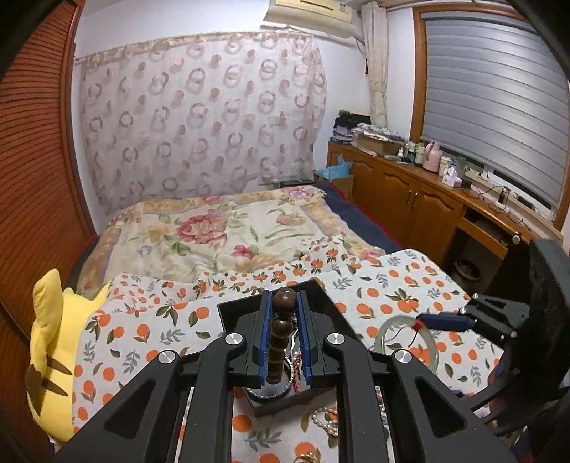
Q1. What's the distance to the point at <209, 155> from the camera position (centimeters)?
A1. The depth is 176.7 centimeters.

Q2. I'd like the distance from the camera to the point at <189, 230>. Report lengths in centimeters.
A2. Approximately 100.7 centimeters.

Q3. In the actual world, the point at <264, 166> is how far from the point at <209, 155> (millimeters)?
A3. I get 540 millimeters.

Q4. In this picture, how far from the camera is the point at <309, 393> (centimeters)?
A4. It's roughly 17.4 centimeters from the lens.

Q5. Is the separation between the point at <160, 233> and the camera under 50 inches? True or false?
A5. true

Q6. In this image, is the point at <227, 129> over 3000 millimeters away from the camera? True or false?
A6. false

